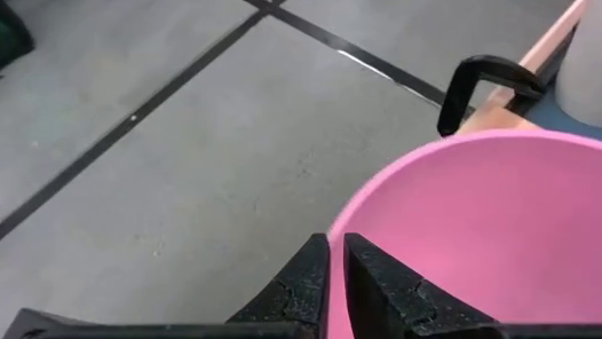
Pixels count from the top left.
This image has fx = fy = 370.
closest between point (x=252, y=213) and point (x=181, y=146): Point (x=252, y=213)
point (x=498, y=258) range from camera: 0.5 feet
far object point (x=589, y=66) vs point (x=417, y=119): Point (x=417, y=119)
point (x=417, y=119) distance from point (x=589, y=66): 3.6 feet
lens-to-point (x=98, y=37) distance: 6.6 feet
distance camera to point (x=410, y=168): 0.4 feet
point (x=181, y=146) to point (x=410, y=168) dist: 5.0 feet
